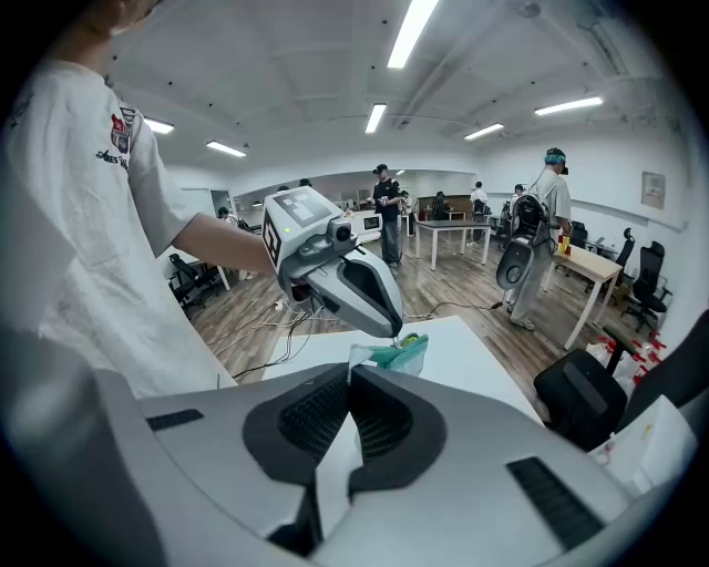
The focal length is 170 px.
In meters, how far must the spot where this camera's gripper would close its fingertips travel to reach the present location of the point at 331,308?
0.072

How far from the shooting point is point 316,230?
0.590 feet

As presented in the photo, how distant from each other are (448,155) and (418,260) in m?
4.085

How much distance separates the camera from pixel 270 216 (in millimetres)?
161

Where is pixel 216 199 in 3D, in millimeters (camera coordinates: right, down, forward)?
(-4077, -2492, 3980)

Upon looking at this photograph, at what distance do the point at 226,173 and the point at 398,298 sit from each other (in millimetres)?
6573

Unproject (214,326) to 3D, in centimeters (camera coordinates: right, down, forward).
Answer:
(-200.9, 65.1, 202.5)

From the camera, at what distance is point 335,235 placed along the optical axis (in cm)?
18.7

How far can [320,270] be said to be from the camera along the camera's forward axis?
0.176 meters

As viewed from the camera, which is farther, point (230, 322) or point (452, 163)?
point (452, 163)

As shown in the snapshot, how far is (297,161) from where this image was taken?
419.5 centimetres

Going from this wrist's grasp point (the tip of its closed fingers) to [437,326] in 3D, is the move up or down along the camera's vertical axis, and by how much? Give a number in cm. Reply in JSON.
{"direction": "down", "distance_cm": 9.0}

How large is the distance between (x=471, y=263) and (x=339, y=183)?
4.320m

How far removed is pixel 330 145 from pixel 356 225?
3671 mm

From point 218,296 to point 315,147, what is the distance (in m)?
4.622

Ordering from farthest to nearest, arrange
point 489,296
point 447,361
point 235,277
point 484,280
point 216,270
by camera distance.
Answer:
1. point 235,277
2. point 216,270
3. point 484,280
4. point 489,296
5. point 447,361

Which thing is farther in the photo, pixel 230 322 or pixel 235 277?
pixel 235 277

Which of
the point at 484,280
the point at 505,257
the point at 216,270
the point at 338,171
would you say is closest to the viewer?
the point at 505,257

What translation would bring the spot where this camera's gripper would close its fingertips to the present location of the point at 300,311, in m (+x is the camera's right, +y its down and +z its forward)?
(-0.655, 0.340, 2.032)

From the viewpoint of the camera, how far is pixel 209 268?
305.6 centimetres

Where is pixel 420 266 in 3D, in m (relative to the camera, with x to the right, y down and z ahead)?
(1.299, -0.292, 3.002)

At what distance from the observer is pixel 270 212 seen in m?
0.160

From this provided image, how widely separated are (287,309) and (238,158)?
16.883 feet

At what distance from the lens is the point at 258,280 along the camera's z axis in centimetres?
336.2

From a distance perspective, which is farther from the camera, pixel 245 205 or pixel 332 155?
pixel 245 205

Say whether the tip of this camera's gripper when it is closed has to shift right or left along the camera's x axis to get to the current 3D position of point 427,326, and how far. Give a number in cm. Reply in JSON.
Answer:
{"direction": "right", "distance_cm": 25.2}

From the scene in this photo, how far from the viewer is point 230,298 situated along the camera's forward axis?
108.89 inches
